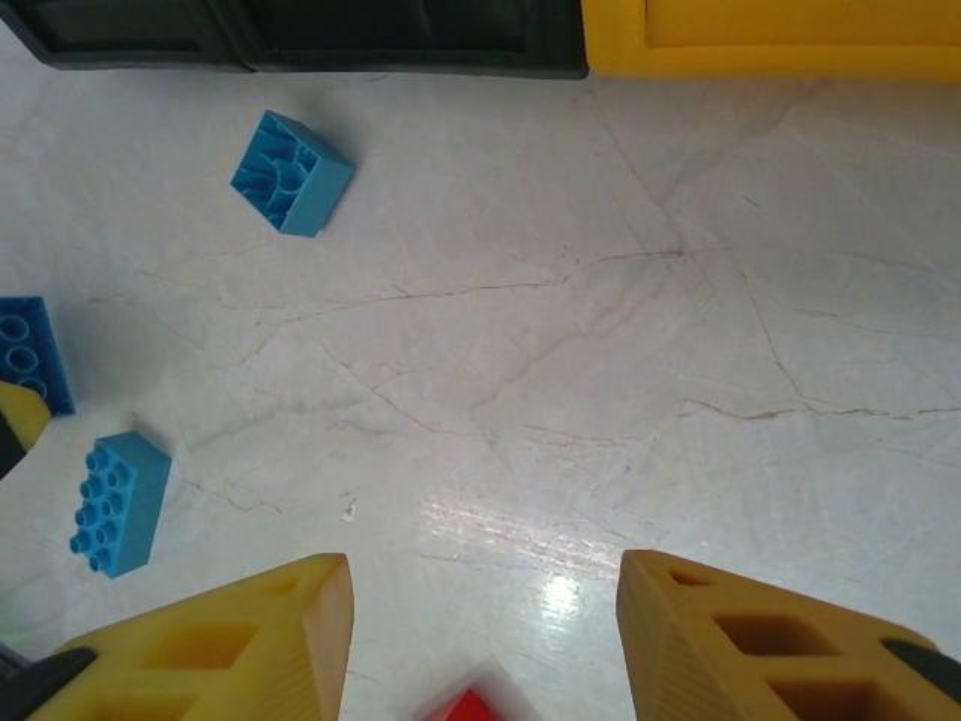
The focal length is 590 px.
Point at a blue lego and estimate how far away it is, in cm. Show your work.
Position in the image: (292, 176)
Endpoints: (247, 153), (336, 203)
Size in pixels = √((336 − 247)² + (203 − 153)²) = 102 px
True size ≈ 3.7 cm
Distance = focal length × true size / size in pixels = 590 × 3.7 / 102 = 21.4 cm
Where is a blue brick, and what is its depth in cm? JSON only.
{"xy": [32, 364], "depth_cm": 28.1}
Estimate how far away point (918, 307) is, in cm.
15.2
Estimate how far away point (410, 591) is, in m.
0.231
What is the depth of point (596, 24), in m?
0.140
